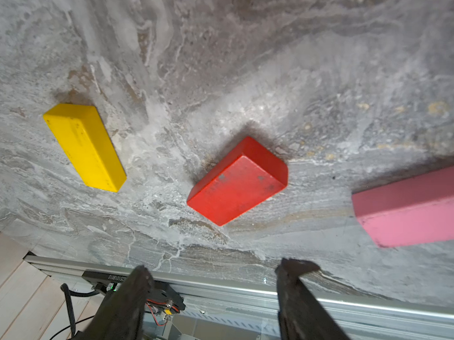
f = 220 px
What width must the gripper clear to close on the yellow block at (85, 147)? 32 mm
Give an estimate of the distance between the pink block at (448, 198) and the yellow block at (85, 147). 179 mm
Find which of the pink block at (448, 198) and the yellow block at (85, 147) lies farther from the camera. The yellow block
